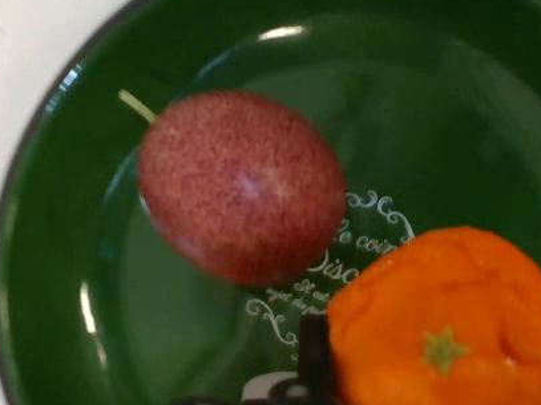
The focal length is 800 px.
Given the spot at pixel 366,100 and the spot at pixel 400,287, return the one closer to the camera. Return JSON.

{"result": "spot at pixel 400,287"}

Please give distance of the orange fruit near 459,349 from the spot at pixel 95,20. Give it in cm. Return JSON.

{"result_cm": 21.7}

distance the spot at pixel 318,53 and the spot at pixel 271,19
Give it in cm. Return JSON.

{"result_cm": 2.0}

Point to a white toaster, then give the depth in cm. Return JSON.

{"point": null, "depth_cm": null}

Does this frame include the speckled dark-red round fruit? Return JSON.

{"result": true}

